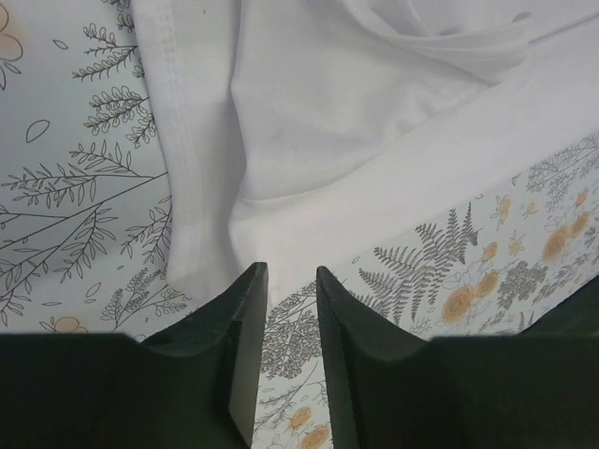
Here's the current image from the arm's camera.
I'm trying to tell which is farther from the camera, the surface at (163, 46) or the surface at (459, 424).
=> the surface at (163, 46)
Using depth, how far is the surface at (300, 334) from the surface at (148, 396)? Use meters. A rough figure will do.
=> 0.22m
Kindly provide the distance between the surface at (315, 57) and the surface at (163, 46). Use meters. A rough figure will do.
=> 0.07m
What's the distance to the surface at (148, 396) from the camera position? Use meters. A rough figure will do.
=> 0.04m
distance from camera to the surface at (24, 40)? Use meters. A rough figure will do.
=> 0.13m
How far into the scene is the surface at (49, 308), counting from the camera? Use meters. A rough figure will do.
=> 0.17m
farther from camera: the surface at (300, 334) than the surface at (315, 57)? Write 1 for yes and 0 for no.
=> 1
